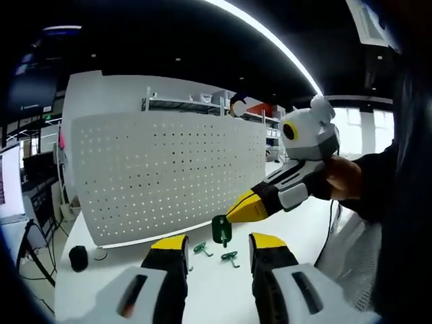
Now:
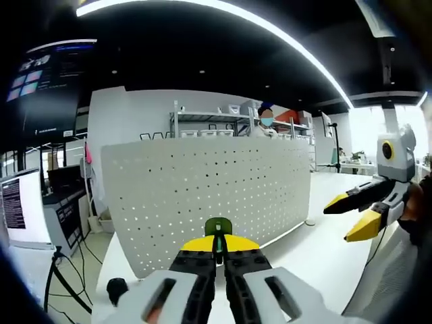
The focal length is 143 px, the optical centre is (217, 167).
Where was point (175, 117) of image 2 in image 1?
[147, 103]
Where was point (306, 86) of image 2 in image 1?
[283, 81]
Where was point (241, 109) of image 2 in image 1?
[213, 98]
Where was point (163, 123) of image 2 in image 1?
[135, 109]
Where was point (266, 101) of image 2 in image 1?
[240, 93]
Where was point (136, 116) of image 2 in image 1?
[109, 101]
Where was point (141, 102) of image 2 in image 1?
[115, 88]
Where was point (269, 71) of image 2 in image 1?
[246, 63]
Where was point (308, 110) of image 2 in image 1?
[282, 105]
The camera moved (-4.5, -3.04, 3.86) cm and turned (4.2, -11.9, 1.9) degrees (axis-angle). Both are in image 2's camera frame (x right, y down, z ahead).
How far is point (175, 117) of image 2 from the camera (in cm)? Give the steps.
Match in image 1: (147, 103)
Lens distortion: too large to triangulate
Depth by eye ≈ 208.9 cm
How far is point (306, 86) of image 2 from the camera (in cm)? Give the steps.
Match in image 1: (283, 81)
Lens distortion: too large to triangulate
Depth by eye ≈ 279.3 cm
